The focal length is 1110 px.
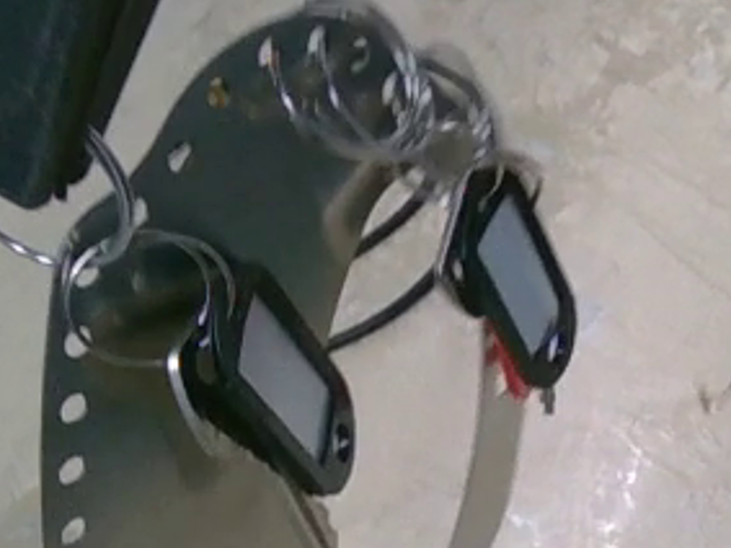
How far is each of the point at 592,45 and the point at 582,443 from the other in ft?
0.705

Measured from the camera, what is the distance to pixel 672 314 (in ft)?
1.359

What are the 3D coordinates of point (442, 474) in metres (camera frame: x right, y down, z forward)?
(0.029, 0.075, 0.413)

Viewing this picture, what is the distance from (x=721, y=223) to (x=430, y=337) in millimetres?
126

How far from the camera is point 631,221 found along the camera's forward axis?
0.451 m

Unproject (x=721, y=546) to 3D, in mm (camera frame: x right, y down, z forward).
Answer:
(118, 90, 349)

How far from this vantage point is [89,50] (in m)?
0.124

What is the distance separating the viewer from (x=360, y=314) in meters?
0.480

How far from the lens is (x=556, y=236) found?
1.520 ft

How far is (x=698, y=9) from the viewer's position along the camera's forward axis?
1.688ft

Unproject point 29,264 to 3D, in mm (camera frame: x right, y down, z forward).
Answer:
(-160, -2, 591)

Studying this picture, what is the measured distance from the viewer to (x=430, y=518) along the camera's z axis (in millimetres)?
404

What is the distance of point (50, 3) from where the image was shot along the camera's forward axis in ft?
0.398

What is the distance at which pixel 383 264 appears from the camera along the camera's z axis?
1.616 feet
